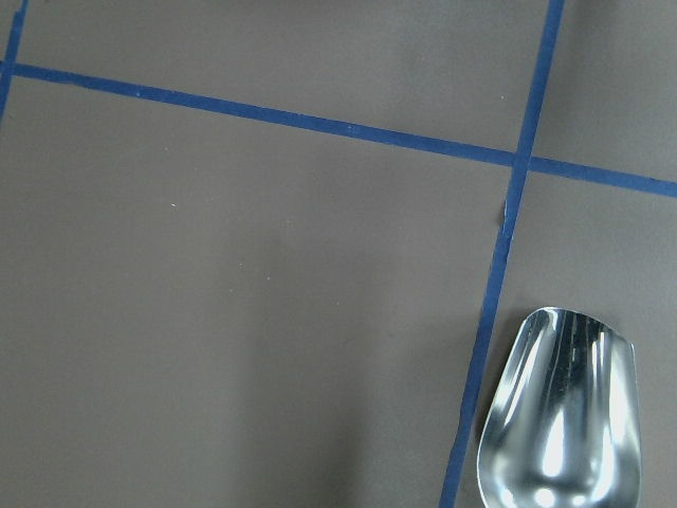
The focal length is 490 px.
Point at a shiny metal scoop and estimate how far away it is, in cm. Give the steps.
Position in the image: (561, 436)
Edges: (491, 407), (637, 407)
Size in the image = 637 − 491 = 146 px
True size ≈ 9.3 cm
Depth = focal length × true size / size in the image = 490 × 9.3 / 146 = 31.2 cm
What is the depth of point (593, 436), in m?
0.316
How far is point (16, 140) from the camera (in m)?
0.382
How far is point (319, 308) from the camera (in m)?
0.353
